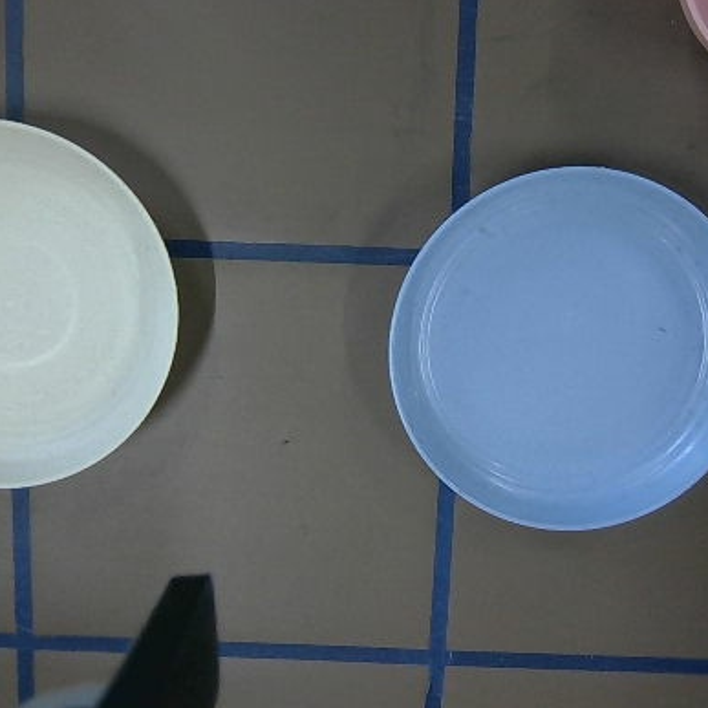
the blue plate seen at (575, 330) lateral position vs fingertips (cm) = 8.2 to the right
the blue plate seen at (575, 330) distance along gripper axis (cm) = 32.2
